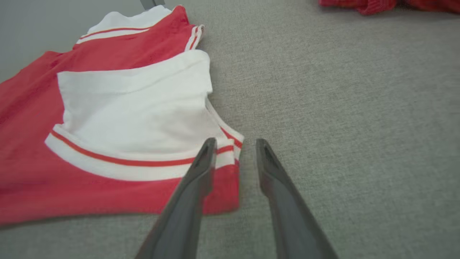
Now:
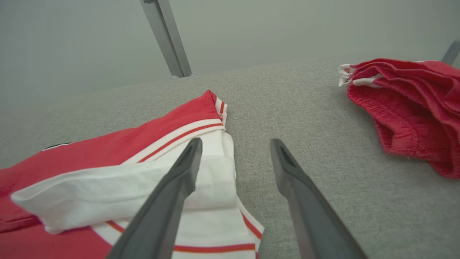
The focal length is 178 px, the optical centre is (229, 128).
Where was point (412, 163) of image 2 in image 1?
[342, 11]
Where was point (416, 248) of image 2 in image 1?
[334, 50]
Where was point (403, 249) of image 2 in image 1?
[323, 52]
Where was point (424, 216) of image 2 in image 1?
[344, 35]
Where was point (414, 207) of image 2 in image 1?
[337, 32]
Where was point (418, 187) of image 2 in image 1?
[343, 22]
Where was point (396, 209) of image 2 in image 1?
[322, 34]
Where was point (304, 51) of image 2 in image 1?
out of view
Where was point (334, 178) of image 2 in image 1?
[278, 27]
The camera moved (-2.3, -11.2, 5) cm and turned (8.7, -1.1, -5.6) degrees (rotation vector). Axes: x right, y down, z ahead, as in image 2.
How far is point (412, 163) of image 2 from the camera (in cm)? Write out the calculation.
Same point in image 1: (342, 11)
Lens distortion: too large to triangulate
Depth ~ 14.4 cm
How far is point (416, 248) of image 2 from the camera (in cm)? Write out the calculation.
Same point in image 1: (334, 50)
Lens distortion: too large to triangulate
Depth ~ 10.6 cm
